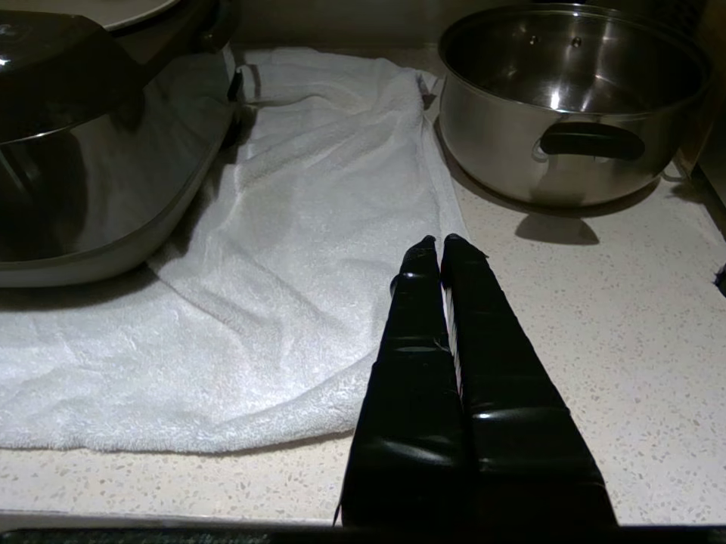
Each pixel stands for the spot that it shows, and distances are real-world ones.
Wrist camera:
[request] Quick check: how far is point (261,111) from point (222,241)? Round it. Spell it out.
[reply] Twenty-two centimetres.
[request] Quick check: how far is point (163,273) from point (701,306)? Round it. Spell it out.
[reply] Forty-three centimetres.
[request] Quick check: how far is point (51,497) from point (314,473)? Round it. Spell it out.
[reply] Fifteen centimetres.
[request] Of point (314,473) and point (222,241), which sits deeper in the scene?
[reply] Point (222,241).
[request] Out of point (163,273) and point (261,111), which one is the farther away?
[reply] Point (261,111).
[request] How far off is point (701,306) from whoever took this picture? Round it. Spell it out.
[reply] Thirty-six centimetres.
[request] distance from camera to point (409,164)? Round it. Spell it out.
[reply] Fifty-one centimetres.
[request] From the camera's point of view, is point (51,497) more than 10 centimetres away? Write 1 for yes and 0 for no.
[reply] 1
